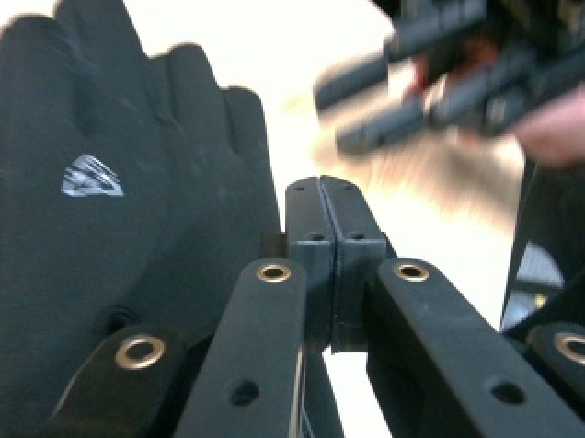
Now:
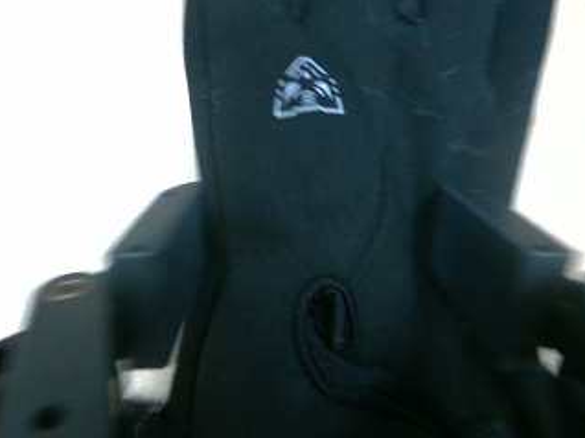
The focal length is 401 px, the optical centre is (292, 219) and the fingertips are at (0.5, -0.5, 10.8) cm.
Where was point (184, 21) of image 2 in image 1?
out of view
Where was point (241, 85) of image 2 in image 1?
[34, 169]
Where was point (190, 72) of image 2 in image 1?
out of view
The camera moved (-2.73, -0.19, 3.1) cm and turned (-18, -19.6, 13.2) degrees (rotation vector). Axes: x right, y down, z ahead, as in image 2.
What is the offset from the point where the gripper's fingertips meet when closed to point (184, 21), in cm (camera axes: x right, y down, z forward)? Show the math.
Match in image 1: out of view, so can't triangulate
Depth ~ 11.1 cm
Right of the camera = (x - centre x) * depth / focal length = (184 - 292) * 11.1 / 401 = -3.0 cm
Down from the camera = (y - centre y) * depth / focal length = (21 - 219) * 11.1 / 401 = -5.5 cm
Offset = (right, down, depth) - fingertips = (-3.0, -5.5, 11.1) - (0.5, -0.5, 10.8) = (-3.5, -5.0, 0.3) cm
Between the fingers? no
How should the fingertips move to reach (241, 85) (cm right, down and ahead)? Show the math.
Match in image 1: (34, 169)
Lens distortion: small
With the camera's turn undone = (34, 169) rotated by (18, 19.6, -13.2) degrees = (170, 92)
Disparity in x = 170 - 241 = -71 px
Pixels from centre = 170 - 292 = -122 px
Depth = (focal length * move right - pixels from centre * move ahead) / disparity = (401 * (-2.73) - (-122) * 3.1) / (-71) = (-1094.73 - (-378.2)) / (-71) = -716.53 / (-71) = 10.1 cm
Right of the camera = (x - centre x) * depth / focal length = (241 - 292) * 10.1 / 401 = -1.3 cm
Down from the camera = (y - centre y) * depth / focal length = (85 - 219) * 10.1 / 401 = -3.4 cm
Offset = (right, down, depth) - fingertips = (-1.3, -3.4, 10.1) - (0.5, -0.5, 10.8) = (-1.8, -2.9, -0.7) cm
Between the fingers? no
